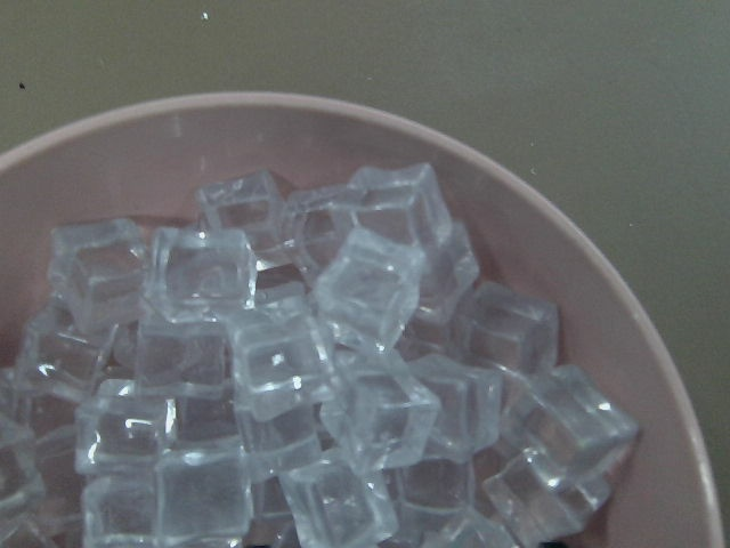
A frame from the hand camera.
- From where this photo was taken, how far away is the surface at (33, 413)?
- 142 mm
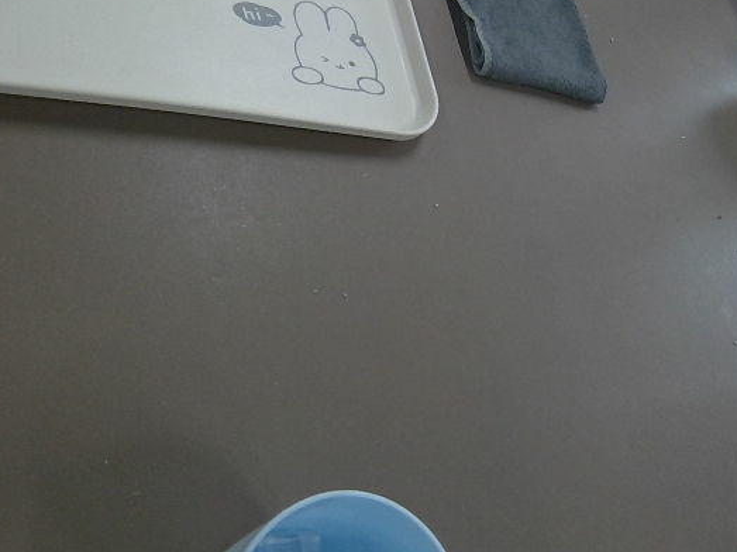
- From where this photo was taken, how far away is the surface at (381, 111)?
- 382 mm
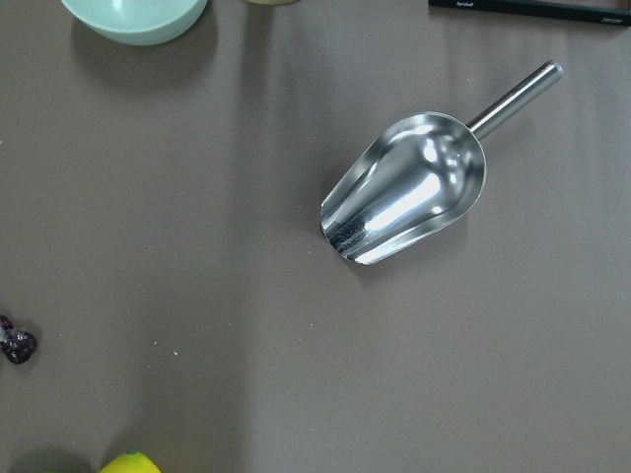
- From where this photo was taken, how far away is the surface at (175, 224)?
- 405 mm
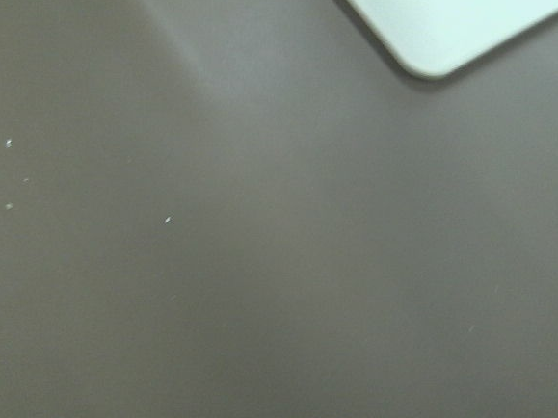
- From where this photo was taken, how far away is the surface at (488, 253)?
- 351 mm
